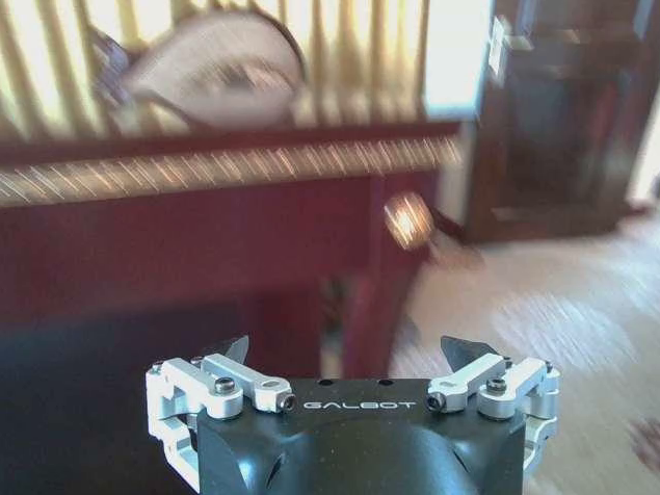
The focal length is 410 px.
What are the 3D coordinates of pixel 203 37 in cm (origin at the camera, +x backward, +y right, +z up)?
(-163.1, -51.3, 84.7)

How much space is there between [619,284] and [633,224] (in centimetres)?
82.8

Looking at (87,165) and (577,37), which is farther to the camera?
(577,37)

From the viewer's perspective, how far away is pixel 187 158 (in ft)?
0.988

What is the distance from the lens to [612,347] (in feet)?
4.301

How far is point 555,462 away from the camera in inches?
37.10

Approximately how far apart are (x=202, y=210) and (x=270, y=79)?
1.370 metres

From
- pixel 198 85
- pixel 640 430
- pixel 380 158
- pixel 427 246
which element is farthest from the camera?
pixel 198 85

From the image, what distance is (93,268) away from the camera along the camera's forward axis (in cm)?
31.3

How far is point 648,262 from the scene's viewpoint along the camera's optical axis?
1.853 metres

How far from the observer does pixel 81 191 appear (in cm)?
28.6

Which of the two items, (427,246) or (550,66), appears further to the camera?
(550,66)

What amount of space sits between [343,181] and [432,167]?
0.285 ft

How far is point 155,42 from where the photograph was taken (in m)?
1.636

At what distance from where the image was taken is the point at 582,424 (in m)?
1.037

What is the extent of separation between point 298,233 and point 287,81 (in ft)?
4.614

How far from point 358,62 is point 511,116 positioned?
41.32 inches

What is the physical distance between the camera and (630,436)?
1007 millimetres

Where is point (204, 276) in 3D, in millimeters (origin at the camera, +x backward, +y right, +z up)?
(-345, -107, -24)

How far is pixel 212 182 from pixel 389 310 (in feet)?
0.821

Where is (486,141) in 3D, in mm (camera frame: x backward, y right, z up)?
(-1836, 708, 476)

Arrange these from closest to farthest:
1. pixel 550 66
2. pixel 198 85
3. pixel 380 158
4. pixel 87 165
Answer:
pixel 87 165 → pixel 380 158 → pixel 198 85 → pixel 550 66
